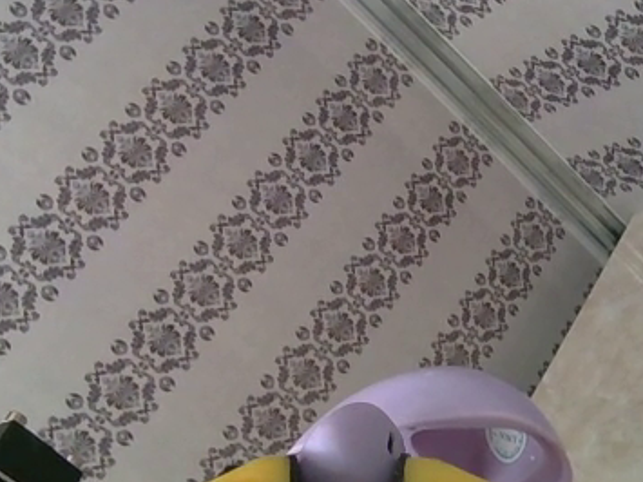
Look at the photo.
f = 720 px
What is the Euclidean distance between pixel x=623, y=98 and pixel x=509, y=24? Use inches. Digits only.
5.4
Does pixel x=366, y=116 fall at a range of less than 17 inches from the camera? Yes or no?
No.
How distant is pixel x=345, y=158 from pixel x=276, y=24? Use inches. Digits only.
6.3
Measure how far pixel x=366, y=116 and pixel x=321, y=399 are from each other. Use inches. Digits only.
12.0
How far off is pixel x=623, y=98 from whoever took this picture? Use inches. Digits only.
27.5
